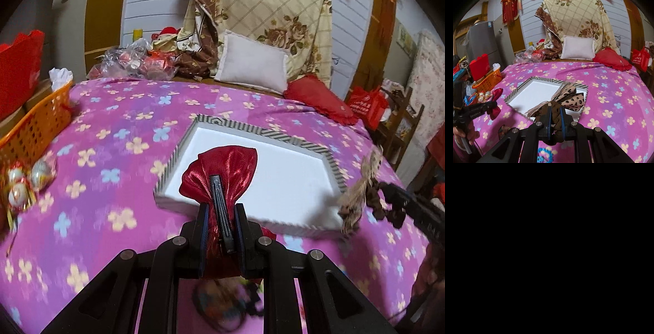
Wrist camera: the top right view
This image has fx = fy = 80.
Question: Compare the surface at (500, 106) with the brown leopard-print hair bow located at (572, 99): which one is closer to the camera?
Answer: The brown leopard-print hair bow located at (572, 99) is closest.

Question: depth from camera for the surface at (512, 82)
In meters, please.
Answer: 0.517 meters, roughly.

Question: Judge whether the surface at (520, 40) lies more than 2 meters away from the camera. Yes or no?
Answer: No

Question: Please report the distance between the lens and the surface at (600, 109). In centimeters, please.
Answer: I'd estimate 24.8 centimeters.

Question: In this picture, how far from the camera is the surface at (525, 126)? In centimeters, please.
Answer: Maybe 24.0 centimeters.

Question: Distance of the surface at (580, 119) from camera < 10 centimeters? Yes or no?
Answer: No

